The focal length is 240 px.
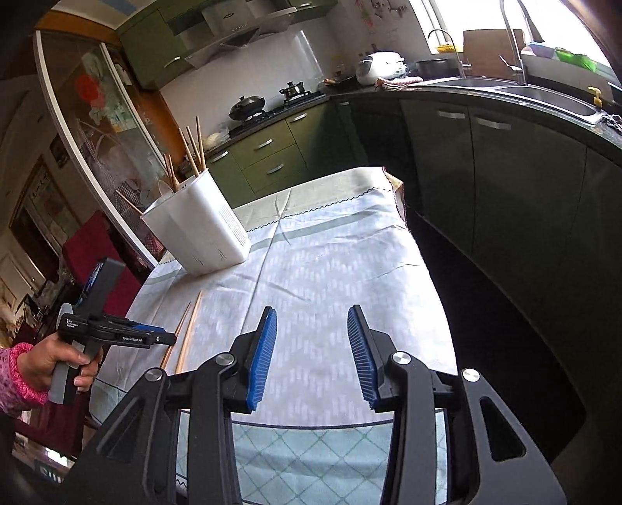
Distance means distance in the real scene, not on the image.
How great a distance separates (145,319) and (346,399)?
0.42 meters

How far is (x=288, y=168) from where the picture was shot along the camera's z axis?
5.871ft

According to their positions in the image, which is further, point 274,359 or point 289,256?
point 289,256

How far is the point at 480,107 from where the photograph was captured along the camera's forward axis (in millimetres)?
444

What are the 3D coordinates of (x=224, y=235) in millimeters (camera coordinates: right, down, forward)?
(-129, -33, 351)

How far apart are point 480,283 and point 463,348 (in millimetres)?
308

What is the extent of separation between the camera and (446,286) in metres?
0.92

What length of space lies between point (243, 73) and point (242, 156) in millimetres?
928

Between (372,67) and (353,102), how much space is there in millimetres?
277

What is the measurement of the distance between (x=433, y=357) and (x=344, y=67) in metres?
2.41

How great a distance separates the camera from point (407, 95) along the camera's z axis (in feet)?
2.43

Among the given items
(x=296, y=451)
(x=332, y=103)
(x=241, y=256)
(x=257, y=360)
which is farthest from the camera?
(x=332, y=103)

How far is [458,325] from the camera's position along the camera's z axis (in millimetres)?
770

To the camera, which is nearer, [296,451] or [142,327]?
[296,451]

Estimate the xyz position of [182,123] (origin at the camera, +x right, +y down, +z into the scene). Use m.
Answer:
(-1.193, -1.261, 1.784)

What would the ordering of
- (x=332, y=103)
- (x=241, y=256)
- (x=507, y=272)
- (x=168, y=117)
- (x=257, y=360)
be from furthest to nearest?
1. (x=168, y=117)
2. (x=332, y=103)
3. (x=507, y=272)
4. (x=241, y=256)
5. (x=257, y=360)

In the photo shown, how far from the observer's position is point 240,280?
0.35 meters

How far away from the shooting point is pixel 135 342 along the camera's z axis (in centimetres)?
21.6

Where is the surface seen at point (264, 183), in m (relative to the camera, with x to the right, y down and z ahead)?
(-0.354, -0.580, 1.817)

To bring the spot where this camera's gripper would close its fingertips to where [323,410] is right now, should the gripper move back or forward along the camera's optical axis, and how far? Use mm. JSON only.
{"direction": "forward", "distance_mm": 45}

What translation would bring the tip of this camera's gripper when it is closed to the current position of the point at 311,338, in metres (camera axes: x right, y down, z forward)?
(0.002, 0.047, 0.106)

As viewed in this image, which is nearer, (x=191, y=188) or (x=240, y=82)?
(x=191, y=188)

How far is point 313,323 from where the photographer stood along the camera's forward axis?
24.8cm

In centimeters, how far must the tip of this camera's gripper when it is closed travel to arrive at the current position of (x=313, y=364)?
10.6

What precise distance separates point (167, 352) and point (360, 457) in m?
0.30

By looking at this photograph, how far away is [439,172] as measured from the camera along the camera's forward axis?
0.85 metres

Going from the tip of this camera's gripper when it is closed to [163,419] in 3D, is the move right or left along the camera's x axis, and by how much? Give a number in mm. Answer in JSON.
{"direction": "left", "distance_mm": 43}
